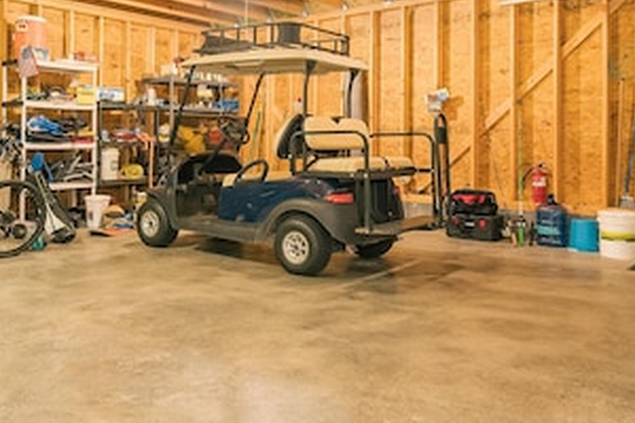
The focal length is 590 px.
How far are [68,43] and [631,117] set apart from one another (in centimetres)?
681

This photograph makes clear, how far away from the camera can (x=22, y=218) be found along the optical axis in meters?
5.89

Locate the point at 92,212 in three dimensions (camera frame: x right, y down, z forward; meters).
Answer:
(-2.71, 0.00, 6.94)

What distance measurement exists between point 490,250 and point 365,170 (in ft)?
7.79

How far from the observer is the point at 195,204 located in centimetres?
578

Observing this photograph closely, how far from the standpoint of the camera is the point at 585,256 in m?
6.13

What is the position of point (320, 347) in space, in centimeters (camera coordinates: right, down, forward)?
(0, 69, 320)

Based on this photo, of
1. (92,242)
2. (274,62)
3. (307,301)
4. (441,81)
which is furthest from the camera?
(441,81)

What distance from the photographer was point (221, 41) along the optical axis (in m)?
5.05

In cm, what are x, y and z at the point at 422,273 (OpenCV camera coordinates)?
(84, 48, 508)

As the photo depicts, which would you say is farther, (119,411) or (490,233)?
(490,233)

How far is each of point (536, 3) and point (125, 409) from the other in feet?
21.0

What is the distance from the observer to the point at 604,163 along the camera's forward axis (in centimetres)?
657

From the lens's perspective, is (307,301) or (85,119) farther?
(85,119)

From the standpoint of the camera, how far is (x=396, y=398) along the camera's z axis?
8.65ft

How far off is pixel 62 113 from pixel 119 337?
521cm

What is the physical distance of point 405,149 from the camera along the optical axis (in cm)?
823

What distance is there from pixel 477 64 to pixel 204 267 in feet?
14.1

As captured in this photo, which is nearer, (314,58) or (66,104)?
(314,58)

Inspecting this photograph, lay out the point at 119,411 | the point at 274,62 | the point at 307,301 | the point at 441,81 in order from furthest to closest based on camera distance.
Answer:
the point at 441,81, the point at 274,62, the point at 307,301, the point at 119,411

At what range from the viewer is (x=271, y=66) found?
5155 millimetres

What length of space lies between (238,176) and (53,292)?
189cm

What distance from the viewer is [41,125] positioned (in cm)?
659
